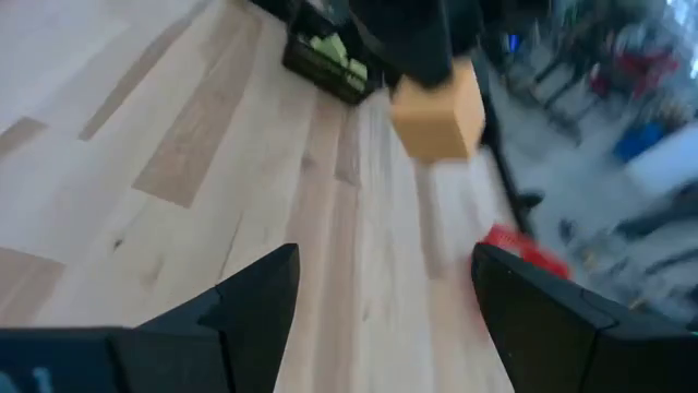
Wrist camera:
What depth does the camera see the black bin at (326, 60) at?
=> 0.479 meters
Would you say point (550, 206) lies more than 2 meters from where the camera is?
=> Yes
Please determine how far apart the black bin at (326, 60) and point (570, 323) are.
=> 0.472 meters
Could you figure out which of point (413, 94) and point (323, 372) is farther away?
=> Point (323, 372)
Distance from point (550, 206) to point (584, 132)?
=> 2.197 meters
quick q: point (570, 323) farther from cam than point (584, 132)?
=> No
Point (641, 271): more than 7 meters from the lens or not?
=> No
